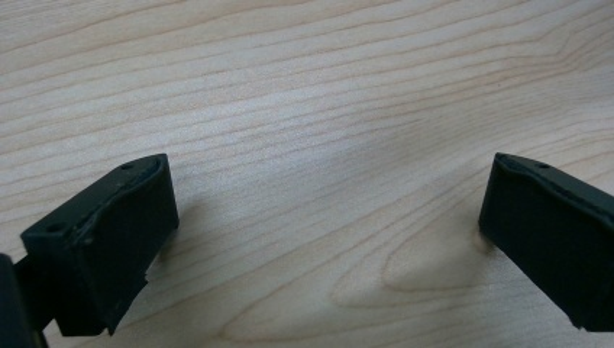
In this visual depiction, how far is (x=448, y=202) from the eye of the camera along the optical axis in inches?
4.17

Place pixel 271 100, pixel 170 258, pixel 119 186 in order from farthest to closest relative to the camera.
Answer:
pixel 271 100 → pixel 170 258 → pixel 119 186

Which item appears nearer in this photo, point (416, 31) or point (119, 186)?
point (119, 186)

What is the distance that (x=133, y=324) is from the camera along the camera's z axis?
3.27 inches

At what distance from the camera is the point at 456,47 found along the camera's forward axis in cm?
12.6

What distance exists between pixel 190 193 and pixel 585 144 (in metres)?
0.140

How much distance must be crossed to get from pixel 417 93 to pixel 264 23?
67 millimetres

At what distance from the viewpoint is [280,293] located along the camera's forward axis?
0.310ft

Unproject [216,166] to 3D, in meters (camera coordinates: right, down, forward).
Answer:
(-0.030, -0.002, 0.106)

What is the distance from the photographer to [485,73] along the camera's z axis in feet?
0.401

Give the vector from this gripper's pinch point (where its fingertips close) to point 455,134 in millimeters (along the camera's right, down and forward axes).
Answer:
(44, -21, 1)

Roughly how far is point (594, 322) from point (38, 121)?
162 millimetres

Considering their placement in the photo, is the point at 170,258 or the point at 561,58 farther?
the point at 561,58

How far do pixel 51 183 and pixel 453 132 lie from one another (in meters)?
0.138

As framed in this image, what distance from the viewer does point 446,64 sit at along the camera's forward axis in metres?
0.122

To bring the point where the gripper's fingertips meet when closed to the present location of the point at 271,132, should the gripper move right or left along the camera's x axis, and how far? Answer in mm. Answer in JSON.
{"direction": "left", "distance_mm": 23}

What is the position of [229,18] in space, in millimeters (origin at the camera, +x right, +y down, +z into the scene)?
(-31, -63, 127)

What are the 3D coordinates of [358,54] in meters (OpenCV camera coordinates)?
(0.021, -0.047, 0.123)

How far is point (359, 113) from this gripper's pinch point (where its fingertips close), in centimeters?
3.0

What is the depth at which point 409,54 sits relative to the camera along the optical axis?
0.124 m

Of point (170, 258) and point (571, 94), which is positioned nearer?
point (170, 258)

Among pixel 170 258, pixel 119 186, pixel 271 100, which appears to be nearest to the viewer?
pixel 119 186

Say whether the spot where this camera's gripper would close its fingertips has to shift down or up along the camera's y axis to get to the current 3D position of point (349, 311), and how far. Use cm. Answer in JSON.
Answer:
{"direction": "down", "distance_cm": 3.5}

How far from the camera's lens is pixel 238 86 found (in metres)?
0.115

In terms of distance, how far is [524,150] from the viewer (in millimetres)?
114

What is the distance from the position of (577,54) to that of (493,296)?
10.6 cm
